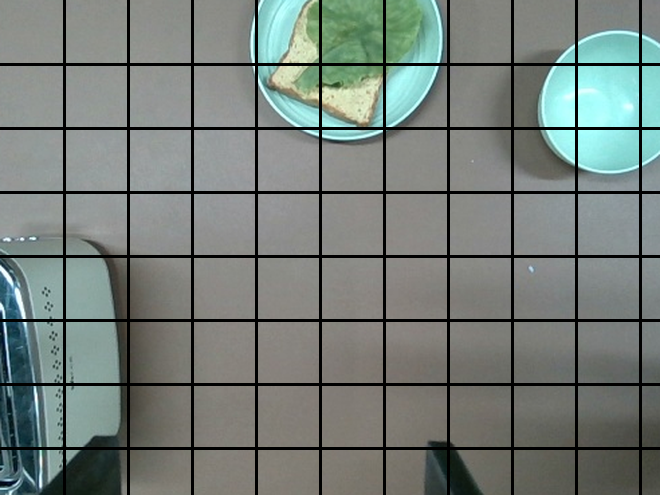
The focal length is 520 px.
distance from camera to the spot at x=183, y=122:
57.8 centimetres
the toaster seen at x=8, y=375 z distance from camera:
42.0 centimetres
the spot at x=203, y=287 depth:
58.6 centimetres
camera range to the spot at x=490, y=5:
56.8 centimetres
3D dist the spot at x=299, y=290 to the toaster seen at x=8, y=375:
29.5 centimetres
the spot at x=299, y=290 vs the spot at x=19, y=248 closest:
the spot at x=19, y=248
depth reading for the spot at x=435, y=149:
57.5 centimetres
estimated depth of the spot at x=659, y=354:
58.2 centimetres
